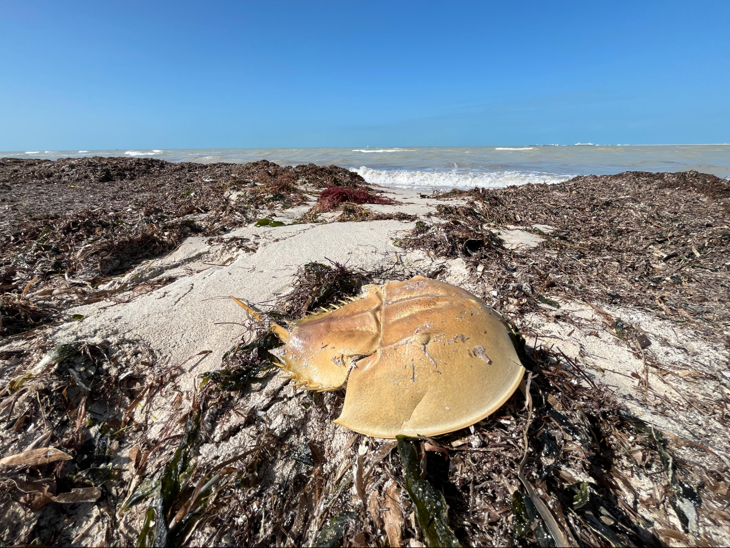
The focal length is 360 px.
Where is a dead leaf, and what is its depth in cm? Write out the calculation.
Pixel: (79, 496)
Edge pixels: (53, 499), (101, 492)
Apparent size = sqrt((101 - 53)^2 + (499 - 492)^2) = 49 px
True size ≈ 4.1 cm
Depth = focal length * true size / apparent size = 360 * 4.1 / 49 = 30.1 cm
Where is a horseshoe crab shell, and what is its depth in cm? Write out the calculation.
Pixel: (405, 357)
Edge pixels: (272, 351), (523, 368)
Apparent size = sqrt((523 - 272)^2 + (368 - 351)^2) = 252 px
True size ≈ 20.4 cm
Depth = focal length * true size / apparent size = 360 * 20.4 / 252 = 29.1 cm
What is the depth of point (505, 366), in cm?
28.7
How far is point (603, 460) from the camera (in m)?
0.30
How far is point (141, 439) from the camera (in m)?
0.35
